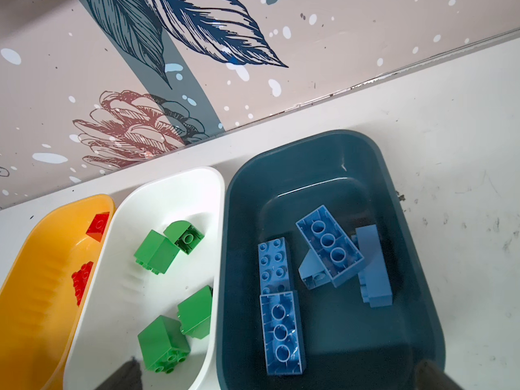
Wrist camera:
**From the point of view of a person staring straight into this camera, is the teal container at 365,346 toward their left or right?**
left

**Sharing only one half of the picture, left or right, which half would mostly show the teal container at 365,346?**
right

